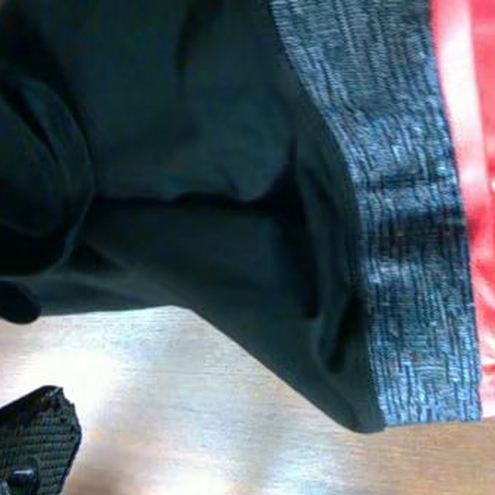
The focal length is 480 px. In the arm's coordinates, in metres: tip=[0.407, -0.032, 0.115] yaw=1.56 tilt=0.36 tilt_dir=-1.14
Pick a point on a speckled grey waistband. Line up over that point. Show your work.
Speckled grey waistband: at (353, 21)
Spot straight below the gripper: (376, 209)
Offset right in the image ≈ -0.007 m
Offset up in the image ≈ 0.063 m
Image right, in the arm's axes = (cos(yaw), sin(yaw)) = (cos(1.56), sin(1.56)) = (0.011, 1.000)
Image up, in the arm's axes = (-sin(yaw), cos(yaw)) = (-1.000, 0.011)
Move = offset right * image right + offset up * image up = -0.007 * (0.011, 1.000) + 0.063 * (-1.000, 0.011) = (-0.063, -0.006) m
New position = tip + move = (0.407, -0.032) + (-0.063, -0.006) = (0.344, -0.038) m
Length of the move = sqrt((-0.063)^2 + (-0.006)^2) = 0.063 m
Lined up before moving (within 0.02 m)? 0.063 >= 0.02, so no
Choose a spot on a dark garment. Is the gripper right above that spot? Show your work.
Dark garment: at (175, 145)
Spot straight below the gripper: (376, 209)
Offset right in the image ≈ -0.078 m
Offset up in the image ≈ 0.011 m
Image right, in the arm's axes = (cos(yaw), sin(yaw)) = (cos(1.56), sin(1.56)) = (0.011, 1.000)
Image up, in the arm's axes = (-sin(yaw), cos(yaw)) = (-1.000, 0.011)
Move = offset right * image right + offset up * image up = -0.078 * (0.011, 1.000) + 0.011 * (-1.000, 0.011) = (-0.012, -0.078) m
New position = tip + move = (0.407, -0.032) + (-0.012, -0.078) = (0.395, -0.110) m
Length of the move = sqrt((-0.012)^2 + (-0.078)^2) = 0.079 m
Lined up (within 0.02 m)? 0.079 >= 0.02, so no
